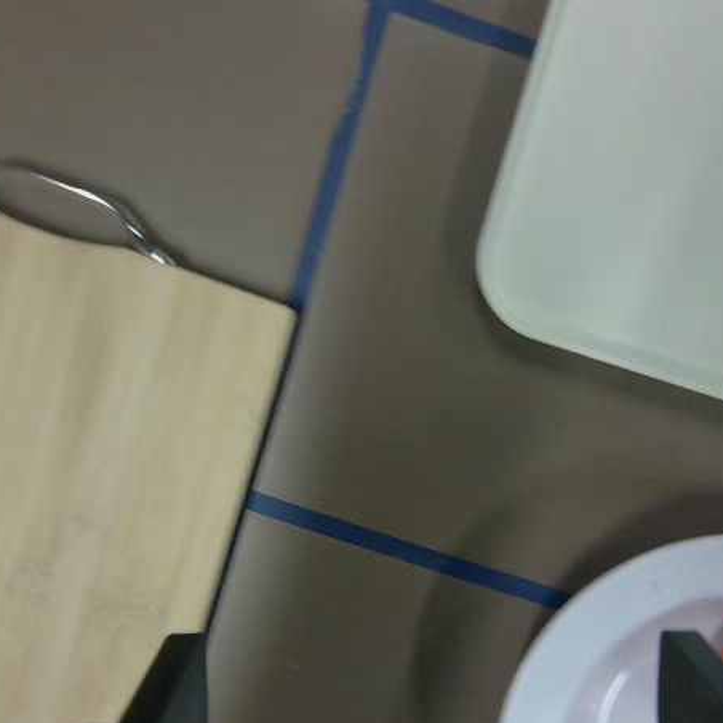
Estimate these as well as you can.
Could you work out how far sideways the hand has to go to line up with the white round plate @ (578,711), in centimetres? Just the number. Use signs: + is right.
8.6
Give the along-axis distance from the fingertip plane to the white round plate. Use centimetres. Just the number.
17.8
Which direction along the image's vertical axis must the gripper shift to point at the white round plate?
down
